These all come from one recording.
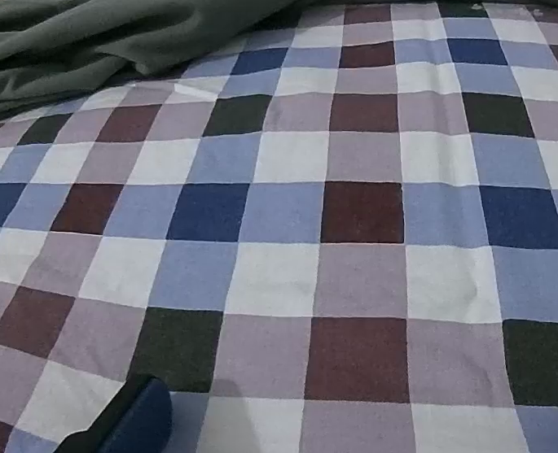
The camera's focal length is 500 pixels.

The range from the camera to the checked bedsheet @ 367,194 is 15 centimetres.
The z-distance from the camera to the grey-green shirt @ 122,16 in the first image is 22 centimetres.
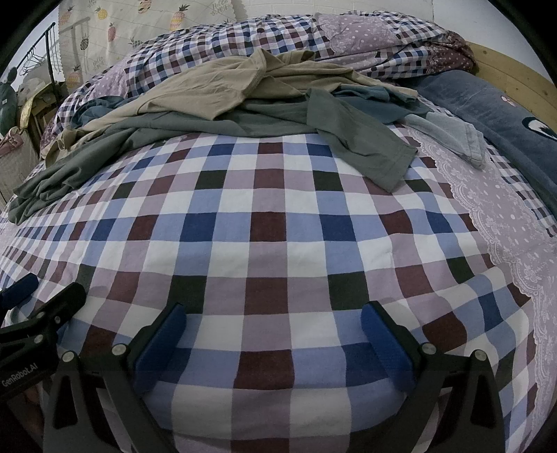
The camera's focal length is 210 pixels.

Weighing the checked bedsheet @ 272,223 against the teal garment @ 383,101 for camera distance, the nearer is the checked bedsheet.
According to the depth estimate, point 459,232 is 14 centimetres from the camera.
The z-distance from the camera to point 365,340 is 10 centimetres.
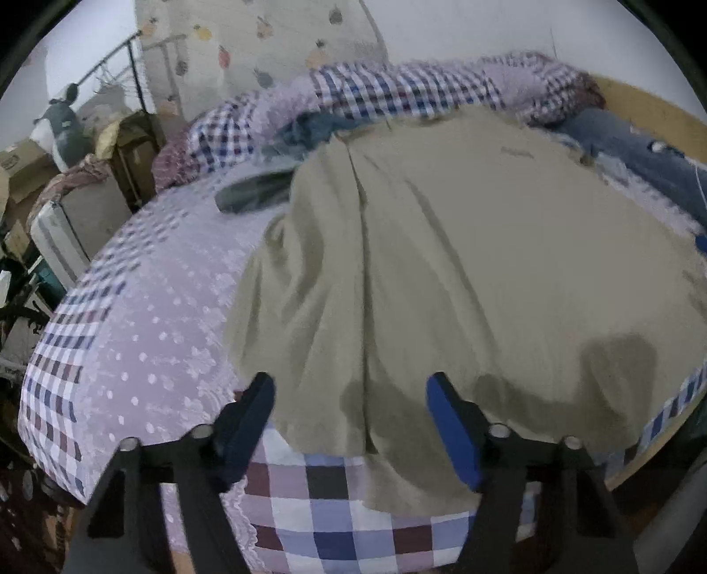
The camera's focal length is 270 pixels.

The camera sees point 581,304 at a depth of 16 centimetres.
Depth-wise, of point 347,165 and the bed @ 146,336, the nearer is the bed @ 146,336.
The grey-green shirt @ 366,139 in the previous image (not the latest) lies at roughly 20 centimetres from the camera.
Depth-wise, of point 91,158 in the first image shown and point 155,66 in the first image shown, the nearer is point 91,158 in the first image shown.
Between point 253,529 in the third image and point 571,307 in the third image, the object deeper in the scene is point 571,307 in the third image.
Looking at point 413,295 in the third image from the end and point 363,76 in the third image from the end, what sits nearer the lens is point 413,295 in the third image from the end.
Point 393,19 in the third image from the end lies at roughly 23 centimetres from the camera.
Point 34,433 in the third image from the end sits 11 centimetres from the camera.
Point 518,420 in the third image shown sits 13 centimetres from the camera.
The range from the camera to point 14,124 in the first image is 23 centimetres.
